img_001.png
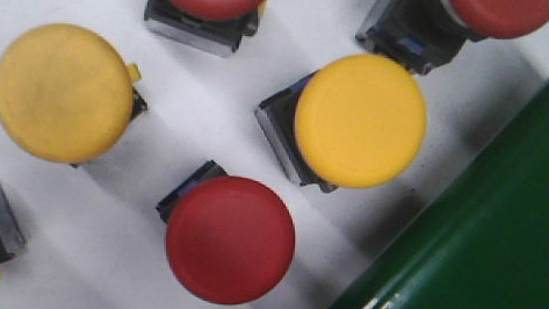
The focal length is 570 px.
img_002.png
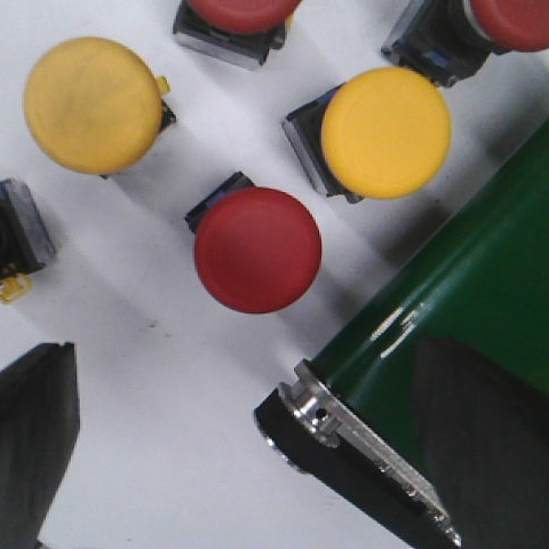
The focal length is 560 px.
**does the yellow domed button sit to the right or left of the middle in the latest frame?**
right

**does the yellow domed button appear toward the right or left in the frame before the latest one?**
right

